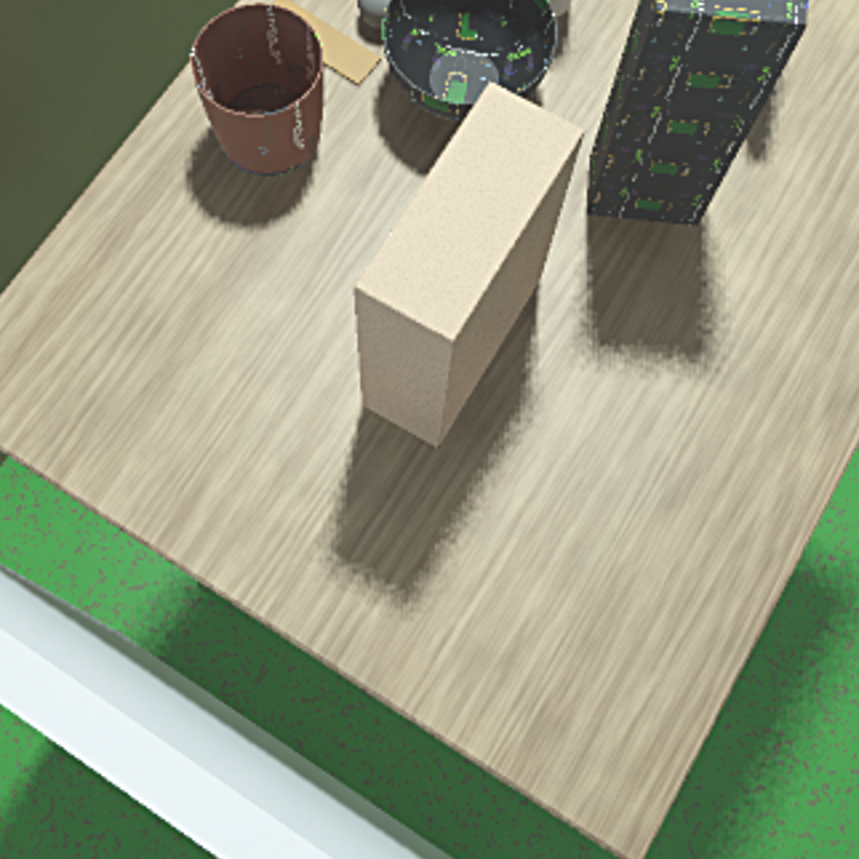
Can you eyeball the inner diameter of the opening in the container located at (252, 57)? Approx. 9.2 centimetres
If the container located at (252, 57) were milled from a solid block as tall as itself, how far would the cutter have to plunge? Approx. 9.3 centimetres
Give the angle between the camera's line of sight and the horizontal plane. Approx. 73°
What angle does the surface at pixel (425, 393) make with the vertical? Approx. 0°
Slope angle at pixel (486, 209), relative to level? Approx. 0°
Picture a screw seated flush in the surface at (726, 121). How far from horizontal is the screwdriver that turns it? Approx. 0°
